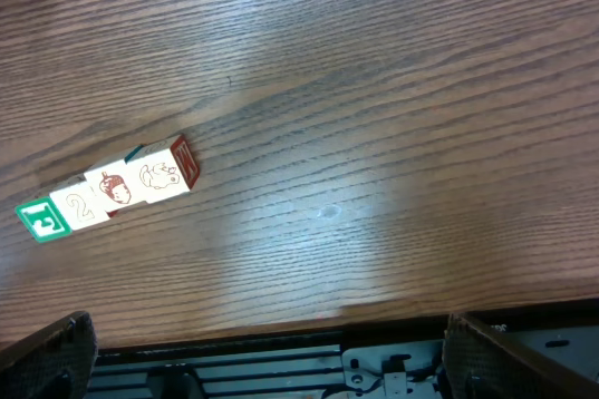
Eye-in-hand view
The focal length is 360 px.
What's the lateral misalignment of the green-edged block located at (41,217) relative to the jaws?
A. 6.0 in left
B. 6.0 in right
Answer: A
How far ahead, along the approach direction, is the green-edged block located at (41,217) from the gripper fingers?
A. 2.6 in
B. 5.5 in
C. 1.2 in
Answer: B
